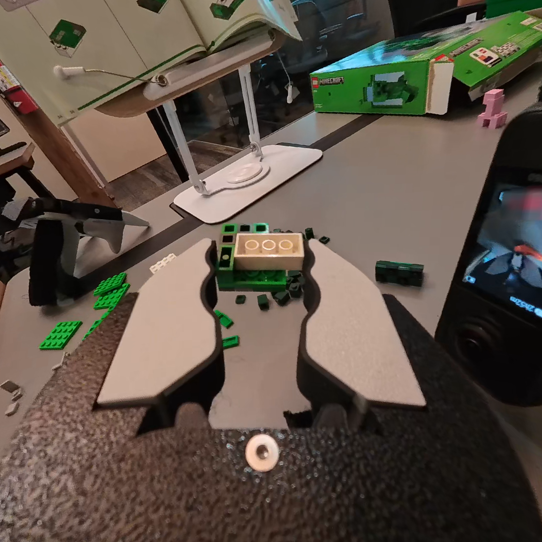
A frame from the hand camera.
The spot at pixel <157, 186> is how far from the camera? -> 263.4 cm.
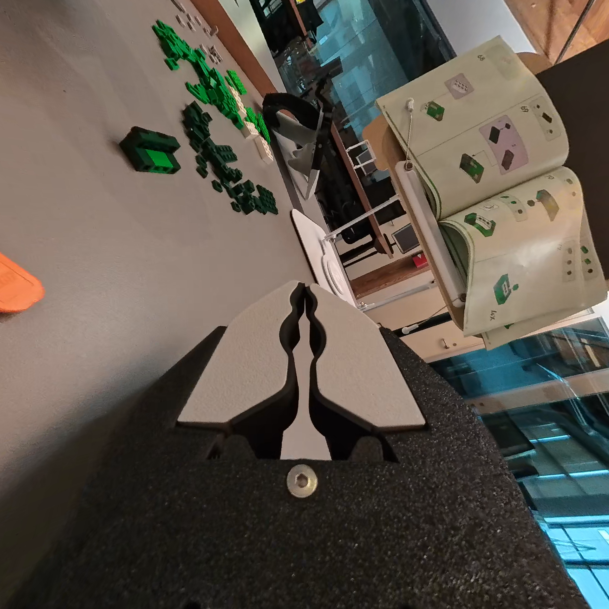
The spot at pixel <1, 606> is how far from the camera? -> 6.1 cm.
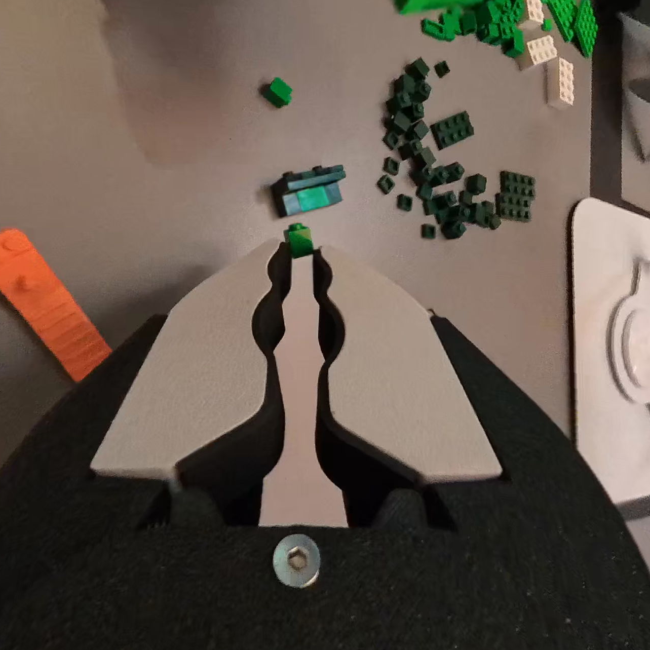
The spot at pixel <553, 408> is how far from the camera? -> 29.9 cm.
